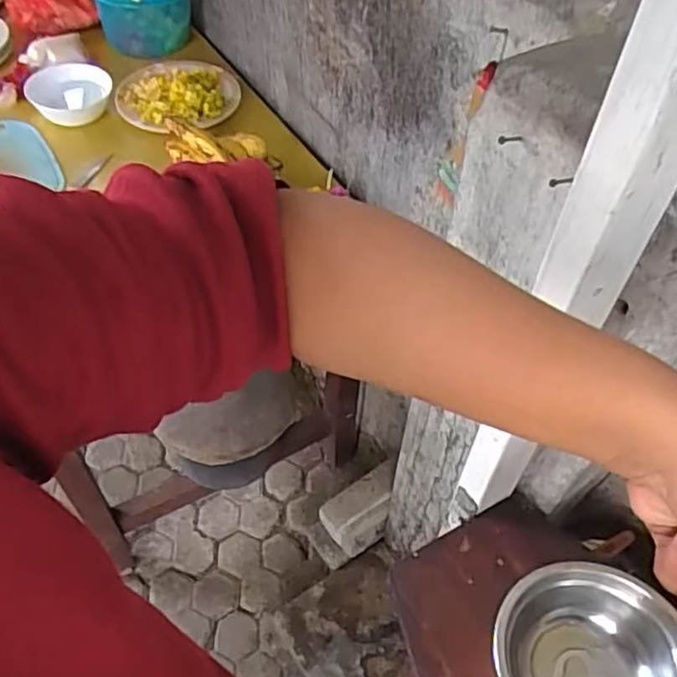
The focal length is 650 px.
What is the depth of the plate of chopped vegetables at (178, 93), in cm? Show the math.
Edge pixels: (114, 103), (241, 90)
Real span ≈ 22.6 cm
Span in the image = sqrt((241 - 114)^2 + (103 - 90)^2) = 128 px
Distance from the camera = focal length * real span / span in the image = 650 * 22.6 / 128 = 114.8 cm
